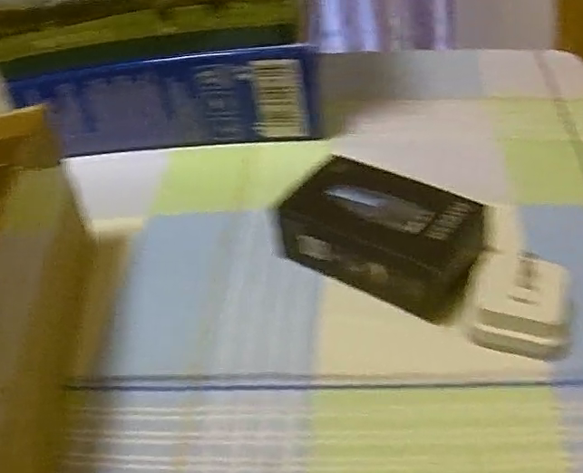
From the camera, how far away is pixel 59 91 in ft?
1.904

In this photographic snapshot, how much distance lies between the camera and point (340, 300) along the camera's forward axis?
0.445 m

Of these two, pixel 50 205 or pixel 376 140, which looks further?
pixel 376 140

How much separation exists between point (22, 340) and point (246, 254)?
0.192 meters

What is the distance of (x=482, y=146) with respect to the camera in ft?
1.888

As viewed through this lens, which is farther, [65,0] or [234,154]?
[234,154]

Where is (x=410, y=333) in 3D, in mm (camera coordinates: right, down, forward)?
(75, 58, 418)

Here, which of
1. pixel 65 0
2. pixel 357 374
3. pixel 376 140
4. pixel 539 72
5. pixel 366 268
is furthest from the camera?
pixel 539 72

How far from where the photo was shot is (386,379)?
39.1cm

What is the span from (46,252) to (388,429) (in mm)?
230

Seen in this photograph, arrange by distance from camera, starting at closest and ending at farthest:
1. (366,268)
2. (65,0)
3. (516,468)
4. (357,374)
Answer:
1. (516,468)
2. (357,374)
3. (366,268)
4. (65,0)

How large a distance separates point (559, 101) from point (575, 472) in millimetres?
411

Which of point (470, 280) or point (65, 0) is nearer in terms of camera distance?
point (470, 280)

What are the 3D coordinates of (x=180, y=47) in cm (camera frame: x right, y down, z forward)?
(-8.6, -16.1, 55.4)

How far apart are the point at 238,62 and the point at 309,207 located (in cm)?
16.9

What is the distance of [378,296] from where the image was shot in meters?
0.438

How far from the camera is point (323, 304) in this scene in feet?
1.451

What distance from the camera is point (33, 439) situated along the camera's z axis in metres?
0.330

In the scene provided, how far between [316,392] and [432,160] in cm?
25.5

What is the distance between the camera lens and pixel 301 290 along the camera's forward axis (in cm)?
45.4

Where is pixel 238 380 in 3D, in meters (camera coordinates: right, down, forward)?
(-0.031, 0.086, 0.399)

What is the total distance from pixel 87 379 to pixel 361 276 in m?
0.188

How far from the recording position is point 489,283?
40.6cm
